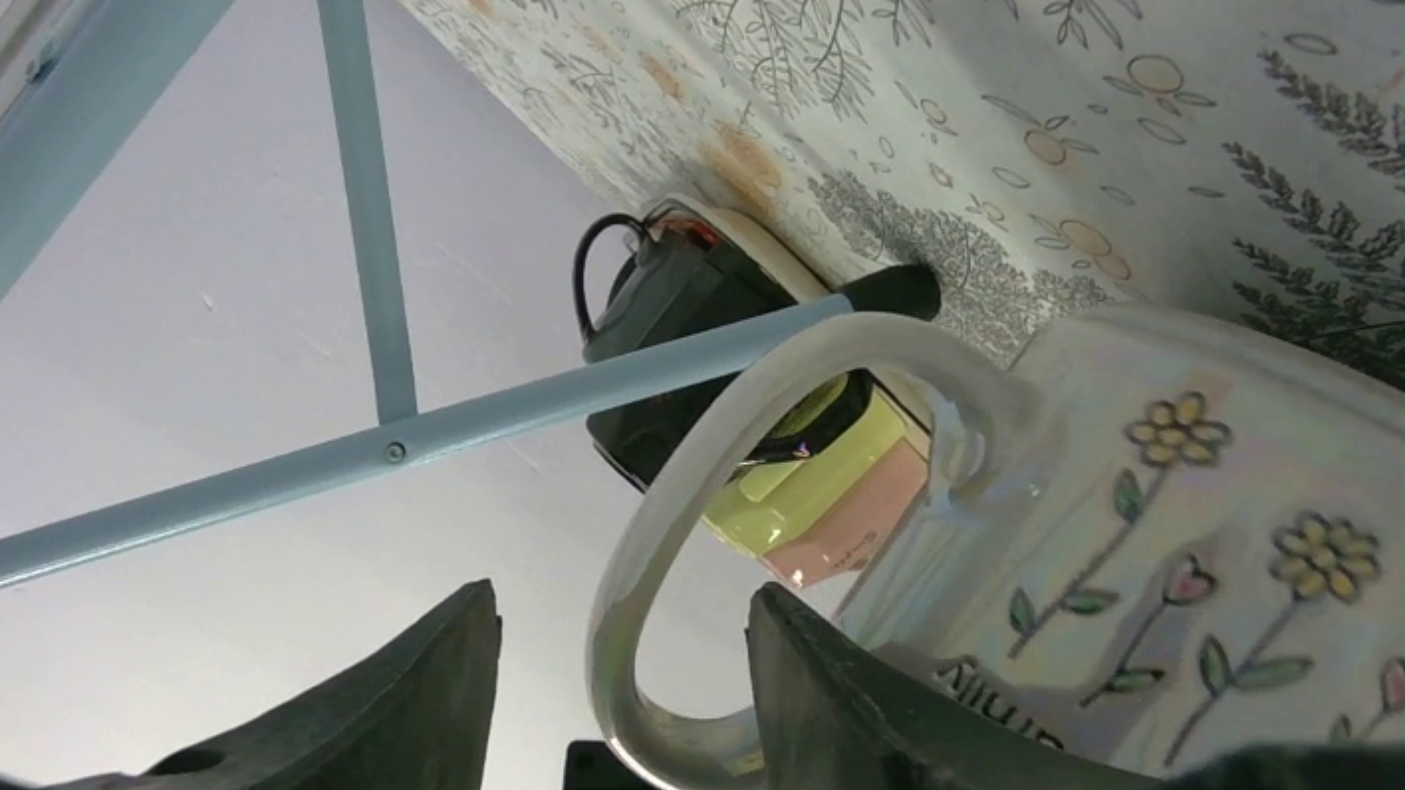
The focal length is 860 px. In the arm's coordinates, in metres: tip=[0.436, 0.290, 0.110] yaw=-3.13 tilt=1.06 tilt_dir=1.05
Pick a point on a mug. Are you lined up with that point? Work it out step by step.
Mug: at (1159, 578)
Where the gripper would land if lowered vertically: (1055, 123)
Error right in the image ≈ 0.046 m
Error up in the image ≈ 0.034 m (measured in the arm's xy plane; from this camera angle, the point appears below the landing spot)
Image right, in the arm's axes = (cos(yaw), sin(yaw)) = (cos(-3.13), sin(-3.13)) = (-1.000, -0.012)
Image up, in the arm's axes = (-sin(yaw), cos(yaw)) = (0.012, -1.000)
Move = error right * image right + error up * image up = 0.046 * (-1.000, -0.012) + 0.034 * (0.012, -1.000) = (-0.046, -0.035) m
New position = tip + move = (0.436, 0.290) + (-0.046, -0.035) = (0.390, 0.255) m
Distance to move = sqrt((-0.046)^2 + (-0.035)^2) = 0.058 m
Lined up (within 0.02 m)? 0.058 >= 0.02, so no
